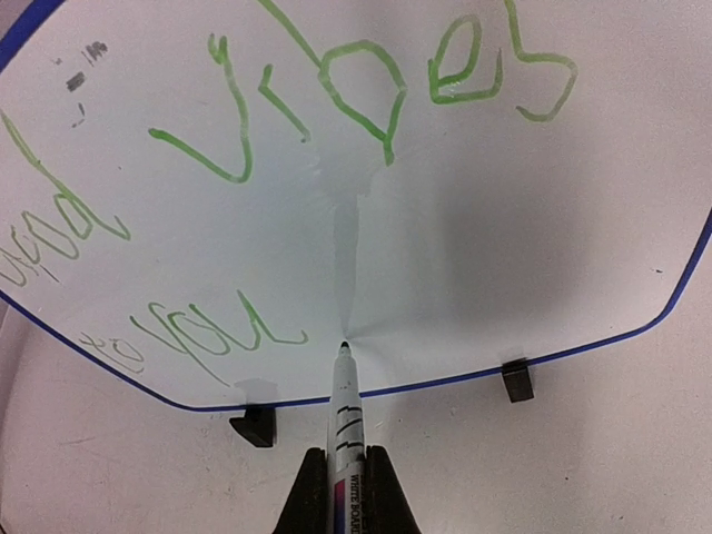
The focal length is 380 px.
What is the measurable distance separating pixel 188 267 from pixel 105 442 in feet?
0.92

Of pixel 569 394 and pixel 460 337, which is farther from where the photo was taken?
pixel 569 394

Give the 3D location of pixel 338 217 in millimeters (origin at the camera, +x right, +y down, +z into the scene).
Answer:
(-2, -13, 100)

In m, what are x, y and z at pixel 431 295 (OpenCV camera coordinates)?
(0.028, 0.009, 0.128)

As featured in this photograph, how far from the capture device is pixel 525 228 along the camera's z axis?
0.334ft

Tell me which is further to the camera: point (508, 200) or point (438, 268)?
point (438, 268)

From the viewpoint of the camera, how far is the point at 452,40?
0.06 meters

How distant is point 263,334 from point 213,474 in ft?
0.51

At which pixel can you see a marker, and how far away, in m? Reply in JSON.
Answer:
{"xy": [346, 406], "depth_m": 0.110}

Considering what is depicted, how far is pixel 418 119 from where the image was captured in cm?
7.7

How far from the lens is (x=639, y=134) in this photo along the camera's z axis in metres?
0.07

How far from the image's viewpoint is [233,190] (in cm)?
9.2

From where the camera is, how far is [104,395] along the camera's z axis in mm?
298

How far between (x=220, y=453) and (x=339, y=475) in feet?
0.63

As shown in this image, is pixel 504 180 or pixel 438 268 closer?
pixel 504 180

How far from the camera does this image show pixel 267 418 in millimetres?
226

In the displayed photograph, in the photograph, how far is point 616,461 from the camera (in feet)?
0.50

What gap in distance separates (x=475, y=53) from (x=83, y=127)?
0.09m
